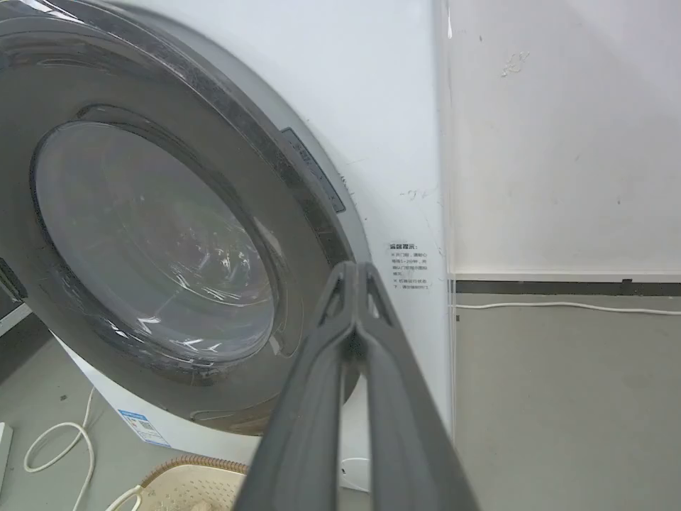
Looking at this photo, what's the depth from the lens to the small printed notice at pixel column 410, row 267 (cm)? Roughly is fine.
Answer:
around 29 centimetres
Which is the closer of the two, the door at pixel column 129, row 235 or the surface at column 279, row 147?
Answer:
the surface at column 279, row 147
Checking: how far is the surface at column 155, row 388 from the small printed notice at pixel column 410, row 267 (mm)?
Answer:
around 387 millimetres
